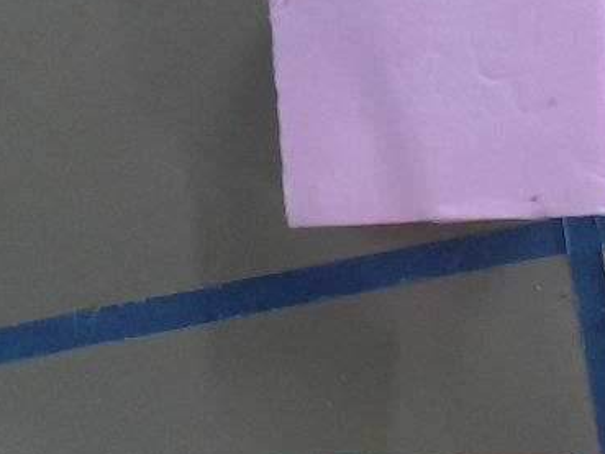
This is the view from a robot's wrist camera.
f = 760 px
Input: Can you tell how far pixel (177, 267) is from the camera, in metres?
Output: I'd say 0.206m.
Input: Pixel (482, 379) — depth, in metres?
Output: I'd estimate 0.202m.
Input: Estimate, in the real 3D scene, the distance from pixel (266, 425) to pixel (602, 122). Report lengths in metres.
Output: roughly 0.121m
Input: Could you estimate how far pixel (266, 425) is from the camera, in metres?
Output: Depth: 0.208m.
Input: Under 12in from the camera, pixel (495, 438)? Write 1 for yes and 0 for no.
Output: 1
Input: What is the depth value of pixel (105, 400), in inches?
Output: It's about 8.3in away.
